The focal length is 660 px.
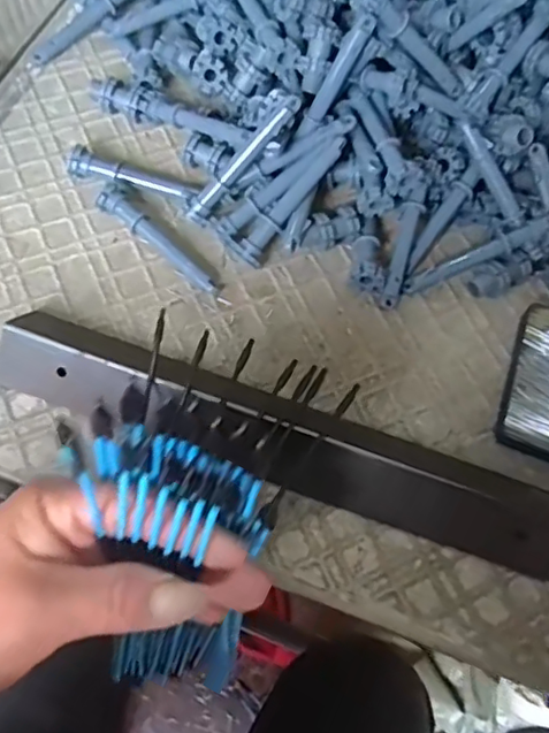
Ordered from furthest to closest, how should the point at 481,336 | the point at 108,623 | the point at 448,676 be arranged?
1. the point at 448,676
2. the point at 481,336
3. the point at 108,623

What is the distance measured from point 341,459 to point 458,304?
139 mm

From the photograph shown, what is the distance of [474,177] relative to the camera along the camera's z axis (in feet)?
1.349

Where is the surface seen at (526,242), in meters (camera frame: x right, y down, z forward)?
(0.154, -0.076, 0.401)

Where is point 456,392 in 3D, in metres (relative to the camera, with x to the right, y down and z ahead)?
(0.107, 0.016, 0.388)

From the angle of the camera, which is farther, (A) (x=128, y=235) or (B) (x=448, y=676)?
(B) (x=448, y=676)

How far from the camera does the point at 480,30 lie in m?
0.411

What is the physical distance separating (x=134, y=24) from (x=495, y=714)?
2.838ft

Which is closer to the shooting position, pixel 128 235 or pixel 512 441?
pixel 512 441

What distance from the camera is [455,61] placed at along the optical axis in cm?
42.0

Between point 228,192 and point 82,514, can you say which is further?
point 228,192

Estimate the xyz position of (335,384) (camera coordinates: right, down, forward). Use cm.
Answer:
(3.6, 1.1, 38.5)

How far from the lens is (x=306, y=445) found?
33.9 centimetres

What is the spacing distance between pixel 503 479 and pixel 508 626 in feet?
0.251

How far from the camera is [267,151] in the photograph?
1.284 feet

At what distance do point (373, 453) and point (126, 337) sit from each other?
0.158 metres

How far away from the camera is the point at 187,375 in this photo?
347mm

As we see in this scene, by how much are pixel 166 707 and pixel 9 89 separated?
866mm

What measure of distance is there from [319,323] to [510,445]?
5.13 inches

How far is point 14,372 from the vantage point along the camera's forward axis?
35.9 centimetres

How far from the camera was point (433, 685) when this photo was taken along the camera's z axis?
87.8cm

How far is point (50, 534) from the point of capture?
0.237 meters

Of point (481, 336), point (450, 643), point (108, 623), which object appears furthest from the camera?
point (481, 336)
